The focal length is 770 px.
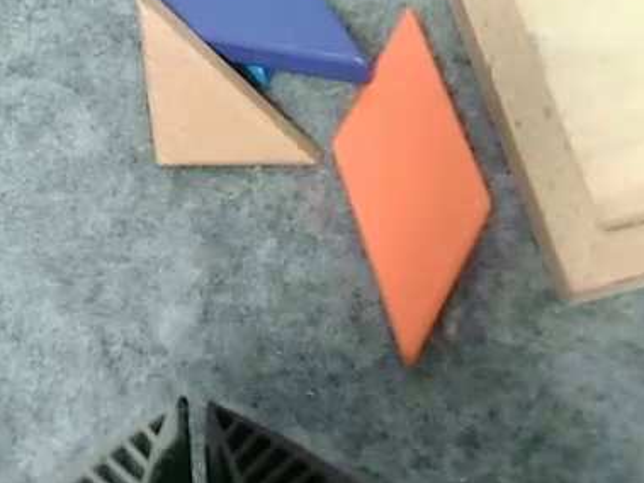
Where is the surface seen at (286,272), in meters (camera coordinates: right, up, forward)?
(-0.007, -0.006, 0.148)

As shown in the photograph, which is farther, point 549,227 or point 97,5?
point 97,5

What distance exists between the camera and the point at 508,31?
15.0 cm

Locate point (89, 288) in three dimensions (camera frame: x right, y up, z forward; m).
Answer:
(-0.045, -0.009, 0.147)

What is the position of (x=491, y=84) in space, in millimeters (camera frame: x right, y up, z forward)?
(31, 29, 150)

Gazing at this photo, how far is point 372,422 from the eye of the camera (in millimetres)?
138

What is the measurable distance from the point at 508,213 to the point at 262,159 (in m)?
0.047

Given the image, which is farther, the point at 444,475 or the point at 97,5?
the point at 97,5

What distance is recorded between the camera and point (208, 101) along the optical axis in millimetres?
147

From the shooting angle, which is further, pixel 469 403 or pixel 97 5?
pixel 97 5

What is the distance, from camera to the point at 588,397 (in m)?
0.138

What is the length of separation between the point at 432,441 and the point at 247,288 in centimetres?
4.4

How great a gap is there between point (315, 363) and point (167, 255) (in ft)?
0.117

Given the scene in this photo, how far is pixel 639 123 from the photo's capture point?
0.146m

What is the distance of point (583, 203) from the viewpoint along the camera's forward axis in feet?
0.462

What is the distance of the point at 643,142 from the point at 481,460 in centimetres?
6.3

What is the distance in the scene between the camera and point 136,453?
107mm

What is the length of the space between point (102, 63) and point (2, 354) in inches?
2.54

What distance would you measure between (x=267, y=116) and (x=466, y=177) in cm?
3.8

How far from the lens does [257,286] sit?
0.482ft

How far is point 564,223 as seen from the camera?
14.0 cm
